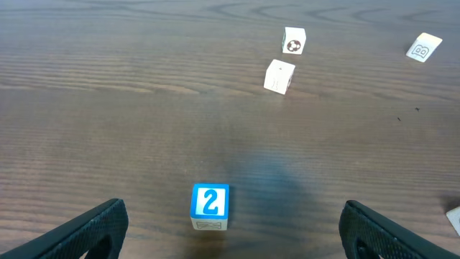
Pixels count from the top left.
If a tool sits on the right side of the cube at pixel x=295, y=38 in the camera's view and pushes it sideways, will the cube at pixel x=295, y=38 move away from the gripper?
No.
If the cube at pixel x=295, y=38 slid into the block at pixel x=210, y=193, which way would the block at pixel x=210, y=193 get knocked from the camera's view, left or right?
Left.
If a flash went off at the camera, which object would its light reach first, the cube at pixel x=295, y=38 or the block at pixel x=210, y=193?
The block.
